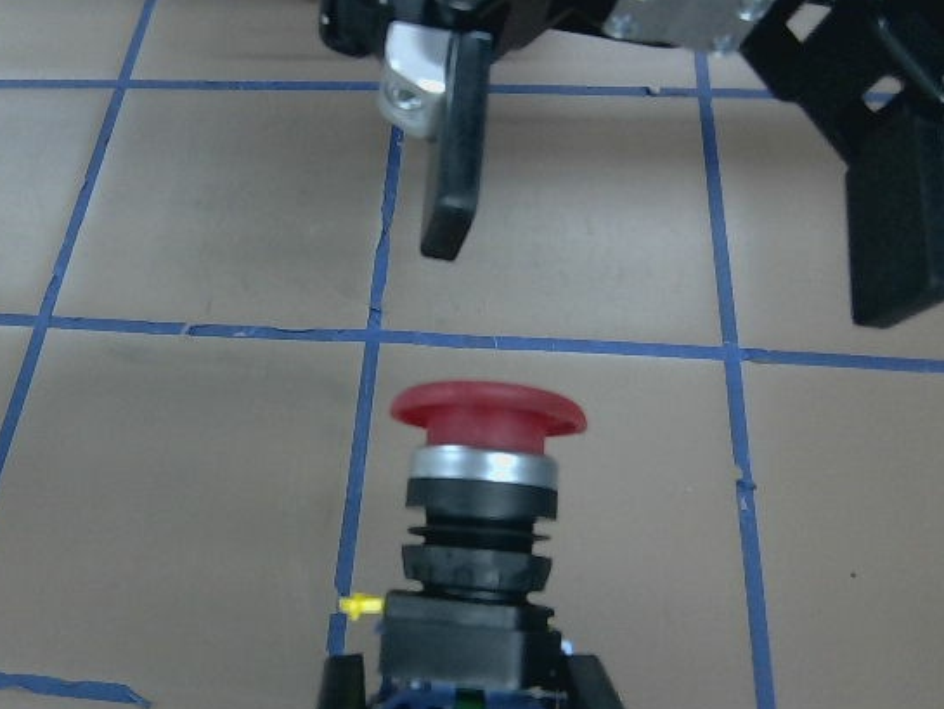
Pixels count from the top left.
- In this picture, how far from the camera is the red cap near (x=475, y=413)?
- 0.144 m
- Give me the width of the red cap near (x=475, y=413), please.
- 0.012 m
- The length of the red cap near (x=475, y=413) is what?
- 0.036 m
